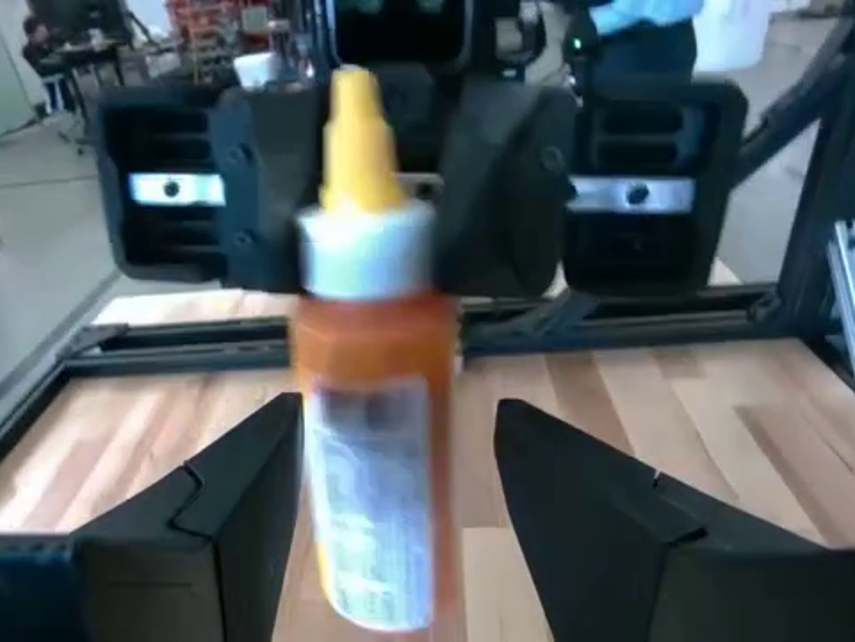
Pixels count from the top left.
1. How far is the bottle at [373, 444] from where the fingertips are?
approx 1.0 cm
